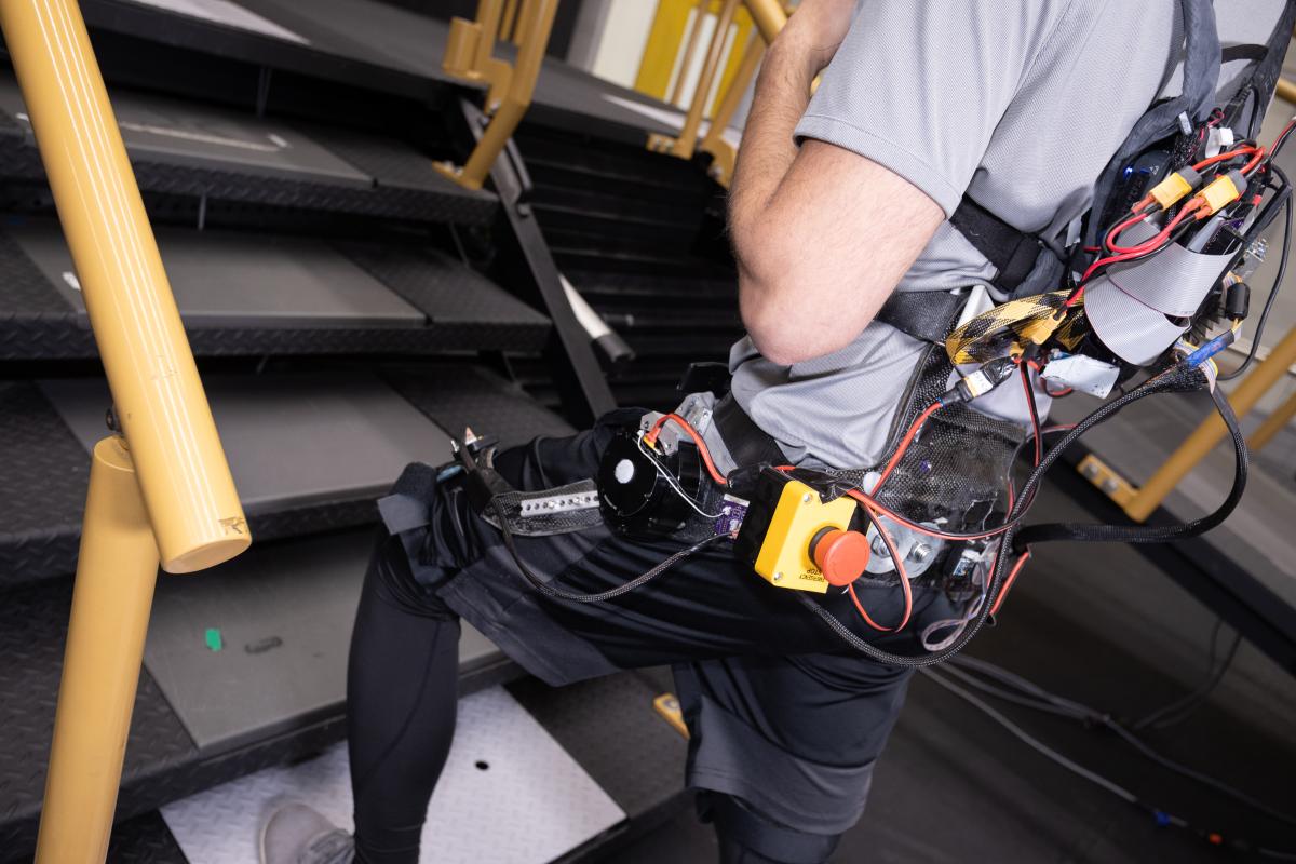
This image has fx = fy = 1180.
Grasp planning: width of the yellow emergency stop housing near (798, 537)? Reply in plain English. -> Approximately 70 mm.
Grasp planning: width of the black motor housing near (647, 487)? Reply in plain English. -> Approximately 80 mm.
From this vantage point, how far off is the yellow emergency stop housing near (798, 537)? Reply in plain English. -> That's 814 mm.
